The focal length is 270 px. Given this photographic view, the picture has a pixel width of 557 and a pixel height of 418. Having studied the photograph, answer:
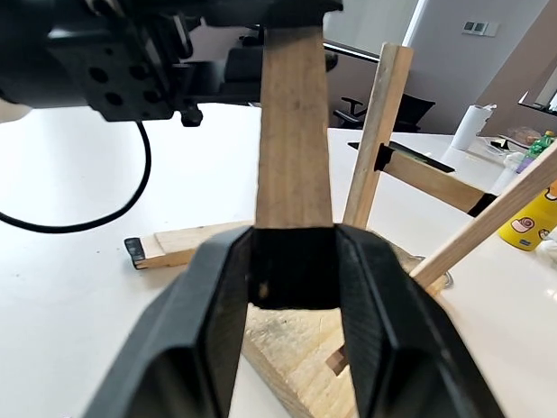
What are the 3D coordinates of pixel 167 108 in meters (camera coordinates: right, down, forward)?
(-0.048, -0.043, 0.122)

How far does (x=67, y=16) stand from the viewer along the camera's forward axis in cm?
10.0

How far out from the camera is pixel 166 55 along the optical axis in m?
0.12

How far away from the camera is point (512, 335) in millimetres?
293

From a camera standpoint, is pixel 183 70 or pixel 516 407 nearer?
pixel 183 70

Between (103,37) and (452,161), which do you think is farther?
(452,161)

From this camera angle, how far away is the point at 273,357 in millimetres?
189

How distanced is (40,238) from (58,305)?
0.09m

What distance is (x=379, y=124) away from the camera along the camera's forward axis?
28.2cm

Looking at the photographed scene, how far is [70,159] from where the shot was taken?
1.313ft

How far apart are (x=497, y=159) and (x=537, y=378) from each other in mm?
1183

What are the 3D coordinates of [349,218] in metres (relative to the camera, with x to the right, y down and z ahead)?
(0.083, 0.011, 0.317)

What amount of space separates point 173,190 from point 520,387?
0.45 m

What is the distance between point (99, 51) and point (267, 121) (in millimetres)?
63

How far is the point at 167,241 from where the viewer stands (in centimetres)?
27.3

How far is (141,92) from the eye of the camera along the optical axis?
0.11 metres

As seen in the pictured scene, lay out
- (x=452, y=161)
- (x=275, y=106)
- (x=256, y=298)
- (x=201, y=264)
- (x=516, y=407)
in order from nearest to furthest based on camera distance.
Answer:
(x=201, y=264) → (x=256, y=298) → (x=275, y=106) → (x=516, y=407) → (x=452, y=161)

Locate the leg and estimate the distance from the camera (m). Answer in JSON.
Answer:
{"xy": [294, 130], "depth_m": 0.114}
